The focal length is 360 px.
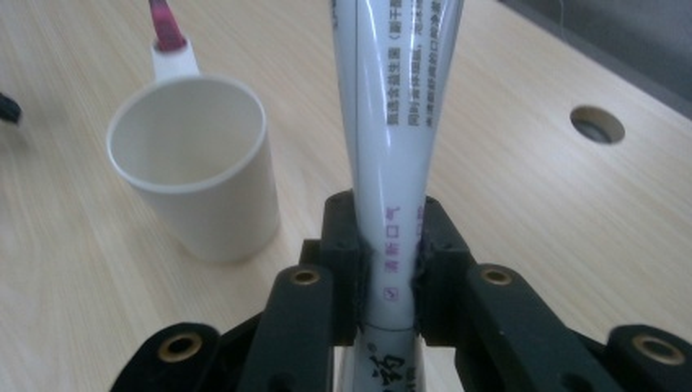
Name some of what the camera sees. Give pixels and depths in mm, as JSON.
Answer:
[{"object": "toothpaste tube", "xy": [397, 123], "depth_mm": 69}, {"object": "cup", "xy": [196, 164], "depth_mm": 235}]

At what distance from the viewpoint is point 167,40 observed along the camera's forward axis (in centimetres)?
20.8

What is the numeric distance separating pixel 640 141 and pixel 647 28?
5.755 ft

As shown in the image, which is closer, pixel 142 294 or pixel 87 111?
pixel 142 294

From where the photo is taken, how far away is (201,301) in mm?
224

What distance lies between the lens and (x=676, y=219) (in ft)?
0.893

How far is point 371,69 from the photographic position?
68mm

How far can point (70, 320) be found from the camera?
0.215 m

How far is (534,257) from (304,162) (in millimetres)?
184

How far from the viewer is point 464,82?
343 mm

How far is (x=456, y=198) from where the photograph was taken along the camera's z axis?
27.3 centimetres

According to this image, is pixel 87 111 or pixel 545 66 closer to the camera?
pixel 87 111

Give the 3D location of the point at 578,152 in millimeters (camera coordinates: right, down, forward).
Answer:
(201, -37, 303)

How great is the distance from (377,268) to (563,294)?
0.221 m

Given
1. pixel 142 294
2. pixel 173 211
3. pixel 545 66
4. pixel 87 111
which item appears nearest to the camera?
pixel 173 211

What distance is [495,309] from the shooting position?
5.8 centimetres

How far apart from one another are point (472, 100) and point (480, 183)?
94 mm

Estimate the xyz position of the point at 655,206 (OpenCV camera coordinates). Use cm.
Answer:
(24.5, 0.9, 27.8)
